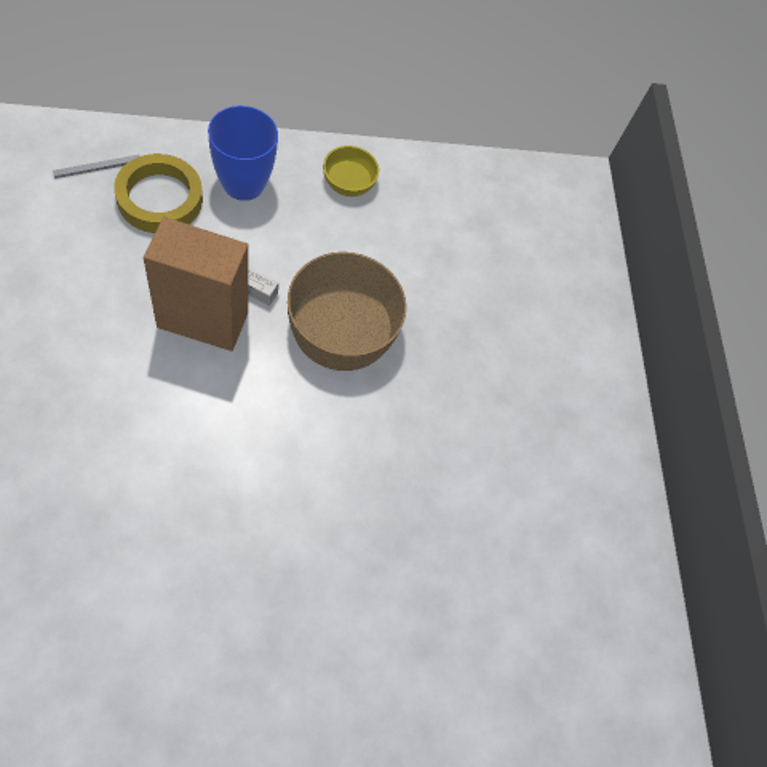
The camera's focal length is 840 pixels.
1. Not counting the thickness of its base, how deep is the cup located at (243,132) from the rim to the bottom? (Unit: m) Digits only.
0.094
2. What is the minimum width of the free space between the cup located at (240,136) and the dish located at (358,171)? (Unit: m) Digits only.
0.068
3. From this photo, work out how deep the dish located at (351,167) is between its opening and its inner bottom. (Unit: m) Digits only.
0.021
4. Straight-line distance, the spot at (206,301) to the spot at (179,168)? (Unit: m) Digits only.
0.254
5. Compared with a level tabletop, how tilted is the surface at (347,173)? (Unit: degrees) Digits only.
0
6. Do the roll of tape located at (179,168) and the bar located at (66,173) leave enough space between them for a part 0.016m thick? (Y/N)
N
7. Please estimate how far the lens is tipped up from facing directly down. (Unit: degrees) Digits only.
26
